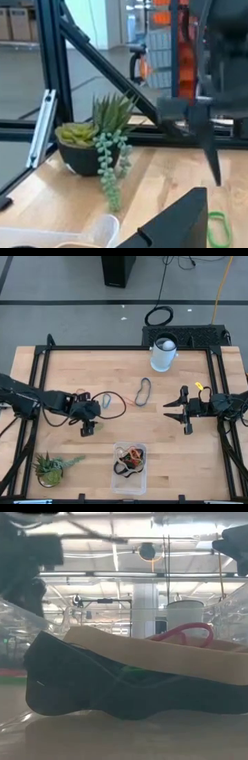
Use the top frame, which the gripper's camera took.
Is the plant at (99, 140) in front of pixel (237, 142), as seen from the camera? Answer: yep
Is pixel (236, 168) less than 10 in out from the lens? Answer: nope
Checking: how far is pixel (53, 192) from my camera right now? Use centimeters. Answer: 56.3 cm
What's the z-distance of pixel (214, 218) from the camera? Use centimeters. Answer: 45.5 cm
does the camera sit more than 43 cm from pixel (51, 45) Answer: yep
